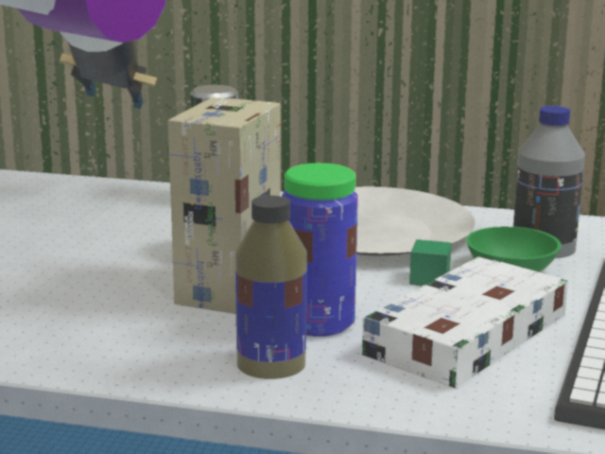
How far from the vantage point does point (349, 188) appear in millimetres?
939

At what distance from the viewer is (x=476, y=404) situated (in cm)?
86.4

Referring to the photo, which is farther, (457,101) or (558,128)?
(457,101)

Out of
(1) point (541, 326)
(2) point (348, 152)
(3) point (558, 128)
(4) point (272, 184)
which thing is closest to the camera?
(1) point (541, 326)

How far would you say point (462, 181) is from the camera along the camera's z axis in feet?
12.08

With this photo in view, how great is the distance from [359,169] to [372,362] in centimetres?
269.0

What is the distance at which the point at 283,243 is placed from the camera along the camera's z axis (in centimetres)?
87.3

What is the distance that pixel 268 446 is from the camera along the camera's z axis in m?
0.85

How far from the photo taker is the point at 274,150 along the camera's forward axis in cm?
104.1

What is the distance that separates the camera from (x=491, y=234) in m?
1.15

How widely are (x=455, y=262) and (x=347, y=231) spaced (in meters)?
0.23

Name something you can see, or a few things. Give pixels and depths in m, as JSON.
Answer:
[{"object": "box", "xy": [463, 320], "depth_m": 0.925}, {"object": "jar", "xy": [326, 242], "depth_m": 0.940}]

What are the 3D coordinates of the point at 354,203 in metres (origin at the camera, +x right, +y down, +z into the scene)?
(0.043, -0.019, 0.946)

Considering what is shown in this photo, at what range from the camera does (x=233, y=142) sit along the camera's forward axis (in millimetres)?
964

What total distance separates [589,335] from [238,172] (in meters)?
0.32

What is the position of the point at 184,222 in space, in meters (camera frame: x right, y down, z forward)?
(-0.104, -0.004, 1.006)

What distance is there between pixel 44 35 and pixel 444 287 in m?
2.52

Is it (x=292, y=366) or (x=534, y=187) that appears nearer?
(x=292, y=366)
